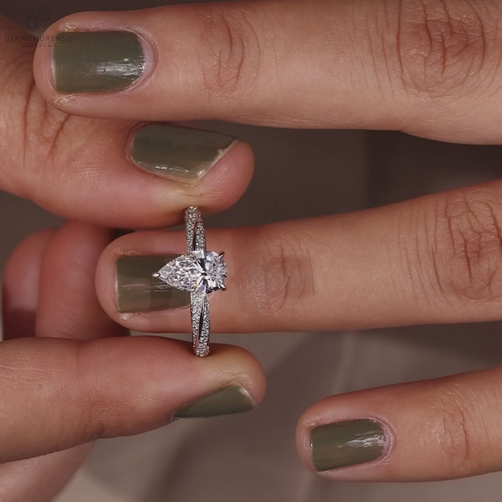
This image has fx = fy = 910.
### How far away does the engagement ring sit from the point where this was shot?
~117 mm.

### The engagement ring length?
~19 mm.

